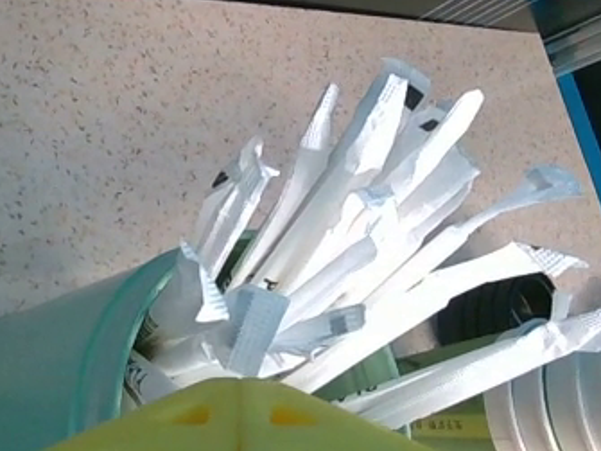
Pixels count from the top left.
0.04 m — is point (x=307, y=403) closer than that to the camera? No.
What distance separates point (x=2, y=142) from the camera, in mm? 314 mm.
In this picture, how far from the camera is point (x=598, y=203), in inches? 29.6 in.
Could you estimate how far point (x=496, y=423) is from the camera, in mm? 358 mm.
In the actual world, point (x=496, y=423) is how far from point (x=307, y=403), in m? 0.298 m.
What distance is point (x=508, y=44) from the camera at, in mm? 708 mm.
